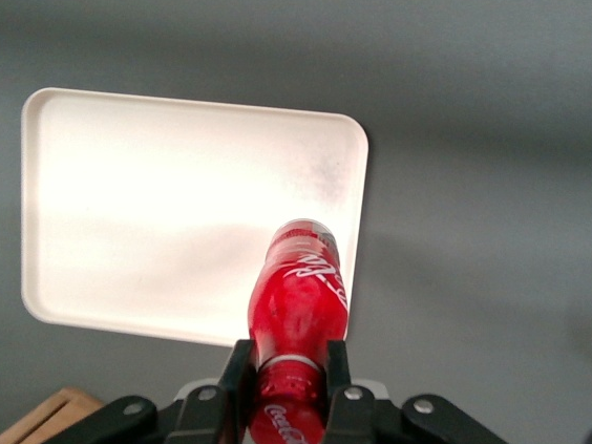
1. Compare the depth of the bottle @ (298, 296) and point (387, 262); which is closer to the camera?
The bottle @ (298, 296).
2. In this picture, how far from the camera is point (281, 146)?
About 43.8 cm.
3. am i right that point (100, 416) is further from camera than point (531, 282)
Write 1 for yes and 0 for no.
0
